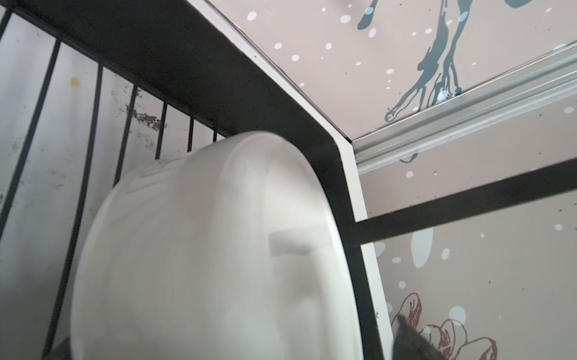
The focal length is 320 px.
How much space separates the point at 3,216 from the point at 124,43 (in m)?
0.082

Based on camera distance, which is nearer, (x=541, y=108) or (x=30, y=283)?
(x=30, y=283)

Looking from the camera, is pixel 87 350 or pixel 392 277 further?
pixel 392 277

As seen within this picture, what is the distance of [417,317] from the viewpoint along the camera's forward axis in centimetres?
44.9

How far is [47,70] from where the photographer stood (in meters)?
0.129

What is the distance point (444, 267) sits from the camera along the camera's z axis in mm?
449

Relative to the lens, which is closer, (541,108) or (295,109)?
(295,109)

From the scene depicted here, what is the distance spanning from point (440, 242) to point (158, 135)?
40.4cm

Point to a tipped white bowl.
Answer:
(210, 296)

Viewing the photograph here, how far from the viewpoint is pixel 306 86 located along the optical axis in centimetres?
43.0

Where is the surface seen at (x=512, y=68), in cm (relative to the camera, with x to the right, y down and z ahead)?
(28.0, -13.5, 44.5)

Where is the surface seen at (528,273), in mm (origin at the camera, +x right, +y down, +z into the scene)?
(258, 94, 401)

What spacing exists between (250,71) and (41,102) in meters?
0.095

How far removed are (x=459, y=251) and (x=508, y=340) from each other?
0.095 metres

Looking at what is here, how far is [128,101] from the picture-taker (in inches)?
6.40

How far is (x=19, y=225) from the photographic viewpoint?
4.22 inches

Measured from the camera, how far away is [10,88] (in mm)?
115

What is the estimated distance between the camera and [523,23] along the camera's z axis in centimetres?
38.8
